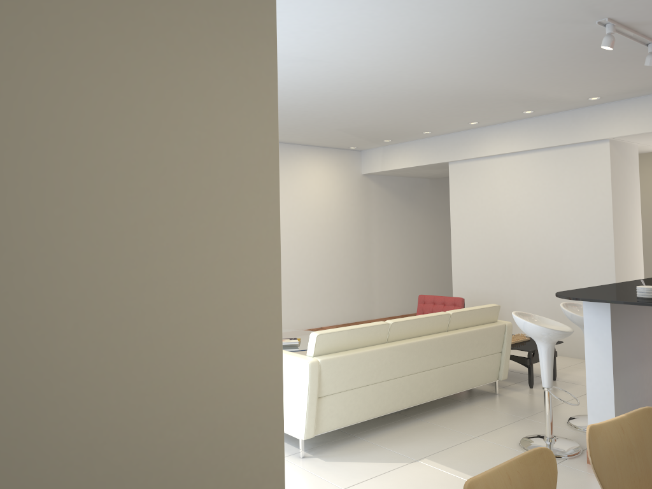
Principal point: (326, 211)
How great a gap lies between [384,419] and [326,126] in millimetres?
4291

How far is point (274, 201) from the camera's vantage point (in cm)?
212

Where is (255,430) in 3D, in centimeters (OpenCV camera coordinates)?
(-25, 79, 203)

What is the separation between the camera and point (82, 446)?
1.66m

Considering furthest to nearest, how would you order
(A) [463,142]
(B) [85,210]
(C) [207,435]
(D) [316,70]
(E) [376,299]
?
(E) [376,299]
(A) [463,142]
(D) [316,70]
(C) [207,435]
(B) [85,210]

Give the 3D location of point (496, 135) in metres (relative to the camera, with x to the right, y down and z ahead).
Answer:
(2.46, -1.08, 8.11)

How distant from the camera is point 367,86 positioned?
5877 millimetres

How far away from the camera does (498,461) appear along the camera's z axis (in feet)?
13.3

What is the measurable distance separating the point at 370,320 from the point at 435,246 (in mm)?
2262

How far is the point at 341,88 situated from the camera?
5.93m

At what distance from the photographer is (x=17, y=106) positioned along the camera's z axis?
1593 mm

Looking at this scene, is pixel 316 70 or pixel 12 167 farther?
pixel 316 70

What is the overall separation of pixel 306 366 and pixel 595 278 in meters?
4.61

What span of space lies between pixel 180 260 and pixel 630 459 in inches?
76.5

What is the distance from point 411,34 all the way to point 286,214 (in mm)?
5223

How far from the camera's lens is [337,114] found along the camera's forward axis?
23.6 ft

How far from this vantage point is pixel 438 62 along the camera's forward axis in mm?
5119

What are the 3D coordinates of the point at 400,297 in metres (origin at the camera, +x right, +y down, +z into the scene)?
(1.42, 1.65, 10.81)

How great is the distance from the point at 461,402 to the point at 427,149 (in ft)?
15.2

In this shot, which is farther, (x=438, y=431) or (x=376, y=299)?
(x=376, y=299)

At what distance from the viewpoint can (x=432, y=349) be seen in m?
4.93

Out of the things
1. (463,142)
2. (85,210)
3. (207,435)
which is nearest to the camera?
(85,210)

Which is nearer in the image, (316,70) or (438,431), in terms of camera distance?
(438,431)
